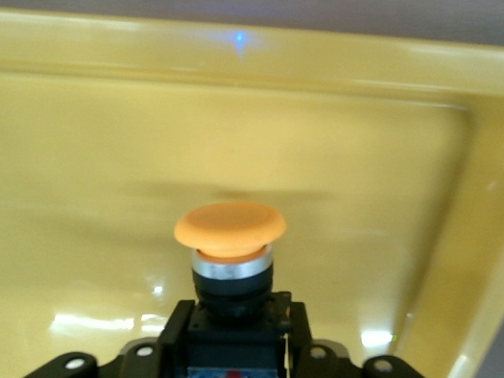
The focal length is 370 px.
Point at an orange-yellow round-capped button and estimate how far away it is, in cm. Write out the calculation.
Location: (234, 229)
Edge pixels: (175, 229), (284, 229)
Apparent span = 284 - 175 = 109 px
True span: about 3.9 cm
Distance = focal length * true span / apparent span = 370 * 3.9 / 109 = 13.2 cm
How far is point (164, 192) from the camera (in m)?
0.17
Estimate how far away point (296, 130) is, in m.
0.16
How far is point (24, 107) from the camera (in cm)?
15.3
